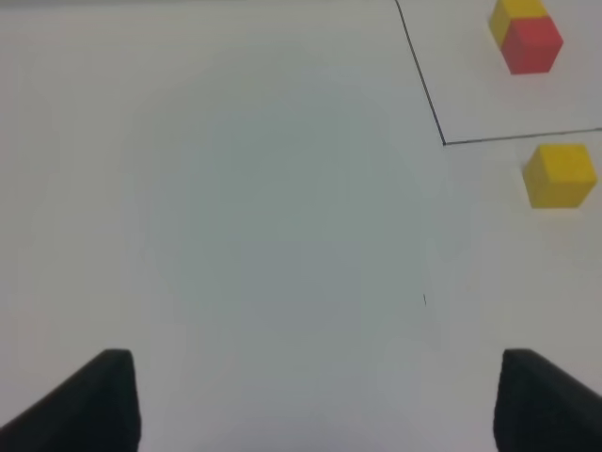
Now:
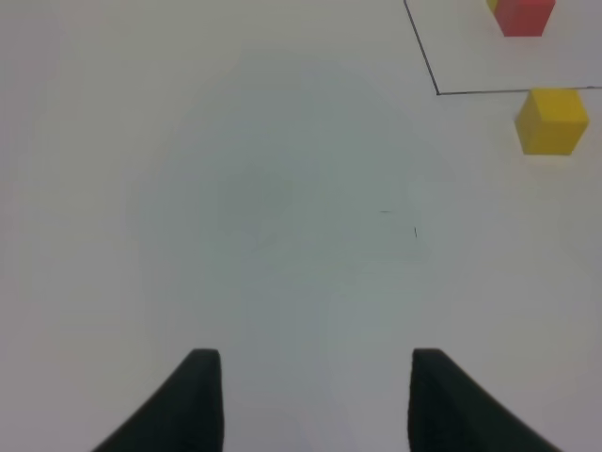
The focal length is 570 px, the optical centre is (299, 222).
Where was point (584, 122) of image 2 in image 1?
[592, 181]
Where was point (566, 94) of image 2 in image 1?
[574, 151]
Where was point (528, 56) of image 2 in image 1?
[535, 94]
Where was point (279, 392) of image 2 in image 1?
out of view
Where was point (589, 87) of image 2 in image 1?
[597, 129]
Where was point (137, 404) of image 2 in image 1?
out of view
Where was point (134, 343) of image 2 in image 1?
out of view
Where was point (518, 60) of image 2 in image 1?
[525, 100]
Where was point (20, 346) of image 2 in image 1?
out of view
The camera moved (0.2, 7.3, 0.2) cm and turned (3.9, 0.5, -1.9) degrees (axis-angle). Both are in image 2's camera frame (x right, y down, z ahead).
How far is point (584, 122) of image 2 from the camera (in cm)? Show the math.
In image 1: (592, 181)
Lens distortion: small
With the camera's turn undone = (592, 181) rotated by (-3.9, -0.5, 1.9) degrees = (586, 230)
Parallax in y = 230 - 122 = 108 px
Pixels from centre = 230 - 222 = 8 px
Depth = (focal length * move down - pixels from centre * move ahead) / parallax = (570 * 7.3 - 8 * 0.2) / 108 = (4161 - 1.6) / 108 = 4159.4 / 108 = 38.5 cm
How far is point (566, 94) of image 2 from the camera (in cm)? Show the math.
In image 1: (574, 151)
Lens distortion: small
With the camera's turn undone = (574, 151) rotated by (-3.9, -0.5, 1.9) degrees = (568, 199)
Parallax in y = 199 - 94 = 105 px
Pixels from centre = 199 - 222 = -23 px
Depth = (focal length * move down - pixels from centre * move ahead) / parallax = (570 * 7.3 - (-23) * 0.2) / 105 = (4161 - (-4.6)) / 105 = 4165.6 / 105 = 39.7 cm
